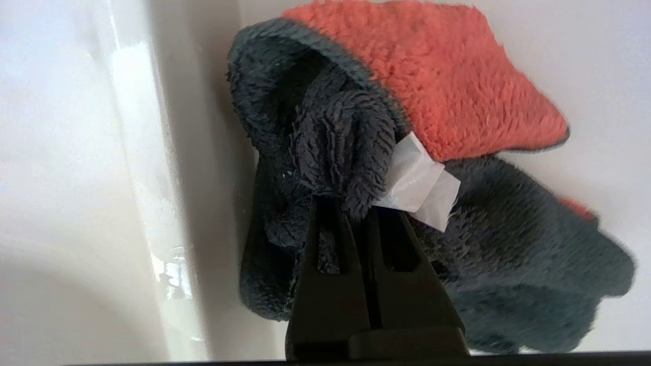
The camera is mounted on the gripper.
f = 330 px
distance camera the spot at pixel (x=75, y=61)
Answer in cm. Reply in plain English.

17.4 centimeters or so.

